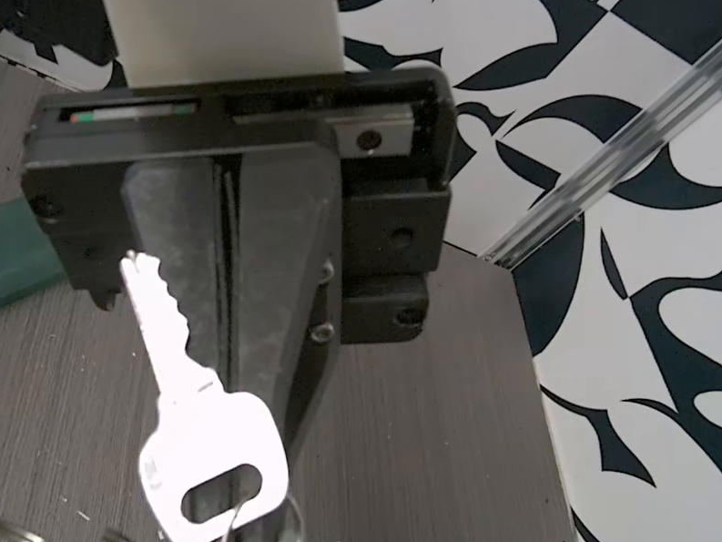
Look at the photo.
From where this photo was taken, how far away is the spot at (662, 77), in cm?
About 76.5 centimetres.
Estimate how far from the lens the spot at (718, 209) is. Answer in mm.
The camera is 710 millimetres from the spot at (718, 209).
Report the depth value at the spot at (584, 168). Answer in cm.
Roughly 84.4 centimetres from the viewpoint.
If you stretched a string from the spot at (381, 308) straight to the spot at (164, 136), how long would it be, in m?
Just about 0.072 metres.
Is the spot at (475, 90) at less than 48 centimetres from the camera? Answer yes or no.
No.
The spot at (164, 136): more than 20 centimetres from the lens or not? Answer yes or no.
No.
